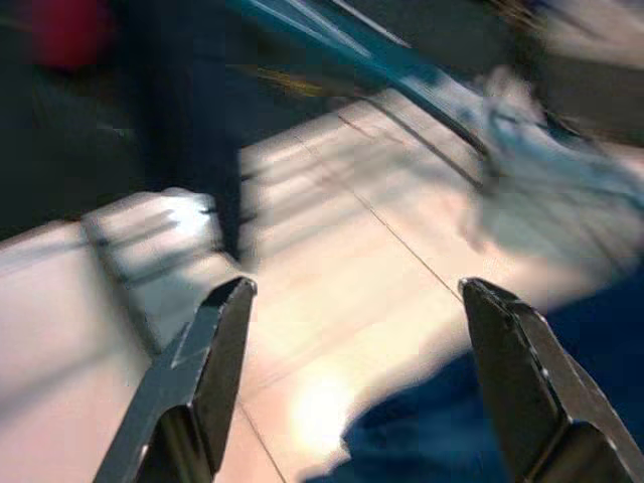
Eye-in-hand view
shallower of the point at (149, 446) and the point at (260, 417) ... The point at (149, 446)
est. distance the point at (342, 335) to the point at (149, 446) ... 32.6 in
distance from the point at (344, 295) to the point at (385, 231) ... 8.7 in
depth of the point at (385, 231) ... 41.1 in
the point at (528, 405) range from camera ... 3.0 in
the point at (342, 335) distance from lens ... 34.1 in
